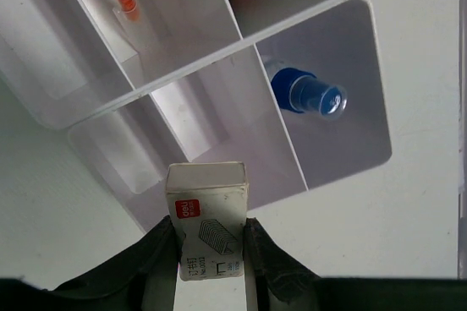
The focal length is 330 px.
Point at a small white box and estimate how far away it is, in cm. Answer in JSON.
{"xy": [206, 193], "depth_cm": 11.9}
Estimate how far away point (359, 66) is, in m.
0.165
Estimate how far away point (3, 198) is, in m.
0.238
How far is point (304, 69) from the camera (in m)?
0.181
